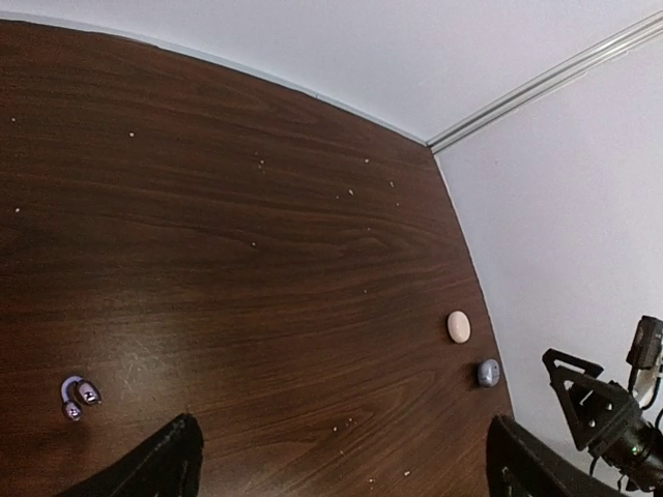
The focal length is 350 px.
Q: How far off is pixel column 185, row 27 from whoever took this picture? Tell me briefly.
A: Around 0.319 meters.
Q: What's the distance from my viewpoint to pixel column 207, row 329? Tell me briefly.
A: Estimated at 0.257 meters.
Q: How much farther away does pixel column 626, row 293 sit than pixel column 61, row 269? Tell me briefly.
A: By about 0.311 meters.
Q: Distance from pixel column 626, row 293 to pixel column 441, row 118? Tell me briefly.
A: Roughly 0.519 meters.
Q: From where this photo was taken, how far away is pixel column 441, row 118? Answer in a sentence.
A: It's roughly 0.686 meters from the lens.
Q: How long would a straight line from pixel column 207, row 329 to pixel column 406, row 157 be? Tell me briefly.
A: Looks like 0.491 meters.
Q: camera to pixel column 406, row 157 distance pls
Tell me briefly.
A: Approximately 0.619 meters.
